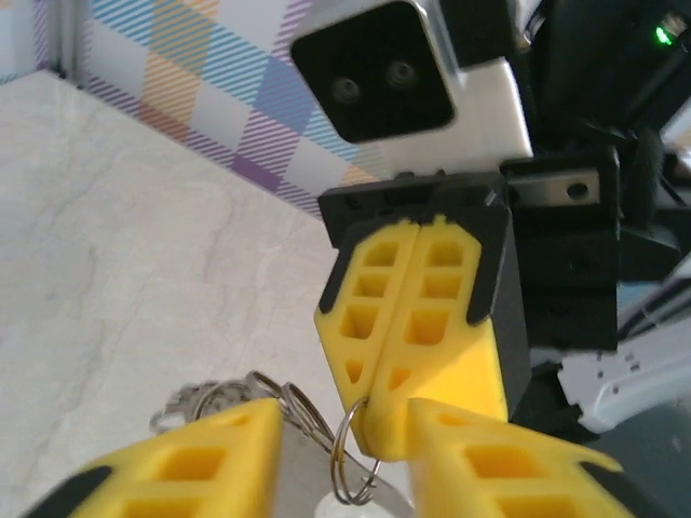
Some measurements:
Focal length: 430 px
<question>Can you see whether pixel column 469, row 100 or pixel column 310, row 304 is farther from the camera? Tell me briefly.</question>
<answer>Probably pixel column 310, row 304.</answer>
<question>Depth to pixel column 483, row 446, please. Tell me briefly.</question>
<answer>Close to 0.071 m.</answer>
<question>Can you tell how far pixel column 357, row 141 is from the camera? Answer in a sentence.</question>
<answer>I'd estimate 0.144 m.</answer>
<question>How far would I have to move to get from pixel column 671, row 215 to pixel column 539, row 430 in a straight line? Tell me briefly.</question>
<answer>About 0.285 m.</answer>
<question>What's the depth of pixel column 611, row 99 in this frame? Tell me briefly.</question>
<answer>Somewhere near 0.168 m.</answer>
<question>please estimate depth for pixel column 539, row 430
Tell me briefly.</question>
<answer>Estimated at 0.412 m.</answer>
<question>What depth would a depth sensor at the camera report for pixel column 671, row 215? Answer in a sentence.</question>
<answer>It's about 0.202 m away.</answer>
